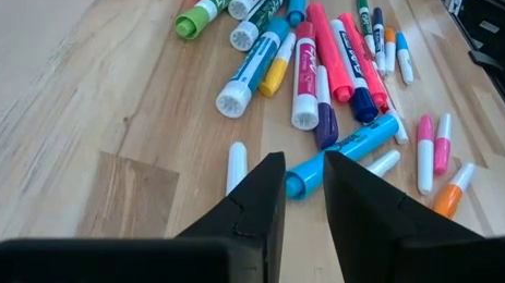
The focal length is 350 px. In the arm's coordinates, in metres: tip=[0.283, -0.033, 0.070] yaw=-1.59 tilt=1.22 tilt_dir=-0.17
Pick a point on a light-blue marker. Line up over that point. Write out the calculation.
Light-blue marker: pixel (361, 143)
Spot straight below the gripper: (230, 274)
Gap right in the image: about 0.077 m
Gap up in the image: about 0.093 m
Image right, in the arm's axes = (cos(yaw), sin(yaw)) = (cos(-1.59), sin(-1.59)) = (-0.019, -1.000)
Image up, in the arm's axes = (-sin(yaw), cos(yaw)) = (1.000, -0.019)
Move = gap right * image right + gap up * image up = 0.077 * (-0.019, -1.000) + 0.093 * (1.000, -0.019) = (0.092, -0.079) m
Target = tip + move = (0.283, -0.033) + (0.092, -0.079) = (0.375, -0.112) m
Length of the move = sqrt(0.092^2 + (-0.079)^2) = 0.121 m
Already lined up (within 0.02 m)? 0.121 >= 0.02, so no
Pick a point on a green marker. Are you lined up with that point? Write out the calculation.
Green marker: pixel (193, 19)
Spot straight below the gripper: (230, 274)
Gap right in the image: about -0.051 m
Gap up in the image: about 0.160 m
Image right, in the arm's axes = (cos(yaw), sin(yaw)) = (cos(-1.59), sin(-1.59)) = (-0.019, -1.000)
Image up, in the arm's axes = (-sin(yaw), cos(yaw)) = (1.000, -0.019)
Move = gap right * image right + gap up * image up = -0.051 * (-0.019, -1.000) + 0.160 * (1.000, -0.019) = (0.161, 0.048) m
Target = tip + move = (0.283, -0.033) + (0.161, 0.048) = (0.444, 0.015) m
Length of the move = sqrt(0.161^2 + 0.048^2) = 0.168 m
Lined up (within 0.02 m)? 0.168 >= 0.02, so no
